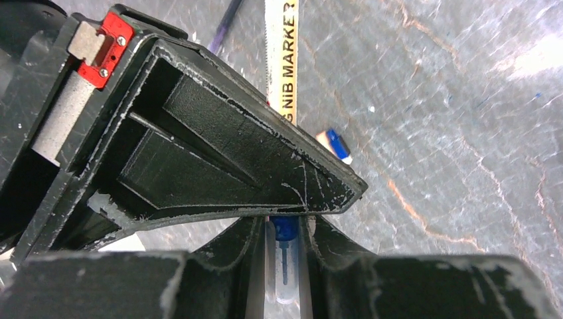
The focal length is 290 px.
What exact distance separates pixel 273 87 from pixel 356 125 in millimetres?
213

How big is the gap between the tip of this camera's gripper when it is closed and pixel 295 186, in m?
0.048

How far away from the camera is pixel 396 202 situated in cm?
31.6

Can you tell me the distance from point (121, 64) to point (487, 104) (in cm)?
27.3

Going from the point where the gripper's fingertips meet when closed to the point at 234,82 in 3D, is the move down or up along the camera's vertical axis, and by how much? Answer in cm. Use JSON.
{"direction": "up", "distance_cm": 4.7}

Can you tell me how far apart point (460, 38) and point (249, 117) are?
222 mm

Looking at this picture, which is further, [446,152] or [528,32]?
[446,152]

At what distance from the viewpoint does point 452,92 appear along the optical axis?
249 mm

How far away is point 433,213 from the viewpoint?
30.3cm

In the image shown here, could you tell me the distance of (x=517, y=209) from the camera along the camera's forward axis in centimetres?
26.6

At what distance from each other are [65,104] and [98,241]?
5.2cm

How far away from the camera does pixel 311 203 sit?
0.104 m

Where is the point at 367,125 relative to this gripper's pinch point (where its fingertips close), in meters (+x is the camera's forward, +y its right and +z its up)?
(0.144, 0.085, 0.054)

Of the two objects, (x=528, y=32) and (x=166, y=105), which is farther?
(x=528, y=32)

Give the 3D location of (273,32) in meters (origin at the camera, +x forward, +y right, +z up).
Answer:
(0.098, -0.004, 0.043)

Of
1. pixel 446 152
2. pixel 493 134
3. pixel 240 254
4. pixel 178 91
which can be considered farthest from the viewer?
pixel 446 152

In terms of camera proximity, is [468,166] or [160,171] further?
[468,166]

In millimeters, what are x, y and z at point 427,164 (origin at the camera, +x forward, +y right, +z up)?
(284, 141, -4)

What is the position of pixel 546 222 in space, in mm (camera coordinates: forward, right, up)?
(260, 239, -57)

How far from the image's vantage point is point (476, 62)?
233mm

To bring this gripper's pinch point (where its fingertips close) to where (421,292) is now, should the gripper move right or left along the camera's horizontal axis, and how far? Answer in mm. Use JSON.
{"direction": "right", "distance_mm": 17}

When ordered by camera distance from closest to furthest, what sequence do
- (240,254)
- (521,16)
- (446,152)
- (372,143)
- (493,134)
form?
(240,254), (521,16), (493,134), (446,152), (372,143)

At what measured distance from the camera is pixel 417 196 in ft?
0.992

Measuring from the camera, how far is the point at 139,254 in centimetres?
3.5

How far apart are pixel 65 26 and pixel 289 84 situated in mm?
64

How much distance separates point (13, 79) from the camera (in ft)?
0.247

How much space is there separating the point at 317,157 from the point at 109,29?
7.0 centimetres
